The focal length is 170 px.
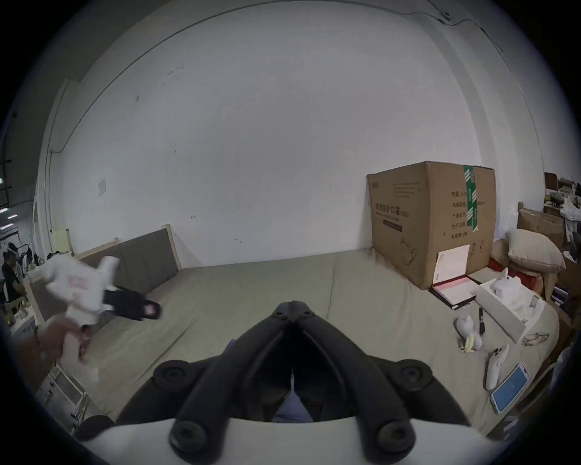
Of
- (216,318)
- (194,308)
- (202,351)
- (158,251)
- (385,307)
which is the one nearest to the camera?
(202,351)

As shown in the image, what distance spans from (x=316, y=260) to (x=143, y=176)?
160.4cm

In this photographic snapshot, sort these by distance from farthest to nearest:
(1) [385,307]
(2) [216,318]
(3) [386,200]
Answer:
(3) [386,200] > (2) [216,318] > (1) [385,307]

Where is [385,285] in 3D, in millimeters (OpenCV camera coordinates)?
(403, 222, 633)

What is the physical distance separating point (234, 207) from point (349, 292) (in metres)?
0.88

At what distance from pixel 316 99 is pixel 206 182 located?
952 millimetres

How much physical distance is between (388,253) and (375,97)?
107.9cm

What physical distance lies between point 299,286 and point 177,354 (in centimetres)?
57.4

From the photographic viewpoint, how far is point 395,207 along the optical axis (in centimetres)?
72.8

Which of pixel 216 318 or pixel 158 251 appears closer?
pixel 216 318

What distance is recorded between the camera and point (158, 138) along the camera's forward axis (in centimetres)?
102.0

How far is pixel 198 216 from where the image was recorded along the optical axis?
1147 mm

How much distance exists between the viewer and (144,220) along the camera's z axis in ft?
3.88

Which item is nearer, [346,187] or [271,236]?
[346,187]

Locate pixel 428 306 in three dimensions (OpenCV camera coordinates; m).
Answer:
(0.479, 0.256, 0.431)

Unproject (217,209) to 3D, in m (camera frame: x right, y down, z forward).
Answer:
(-0.513, -0.162, 1.127)

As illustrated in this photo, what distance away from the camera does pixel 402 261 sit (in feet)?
2.33

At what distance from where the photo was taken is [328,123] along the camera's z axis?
3.150 ft

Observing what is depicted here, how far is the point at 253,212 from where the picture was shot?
111.8cm

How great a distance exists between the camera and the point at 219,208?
1125mm

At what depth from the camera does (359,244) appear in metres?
1.12

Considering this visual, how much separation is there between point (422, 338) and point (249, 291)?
0.72 meters

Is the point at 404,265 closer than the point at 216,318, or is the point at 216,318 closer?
the point at 216,318
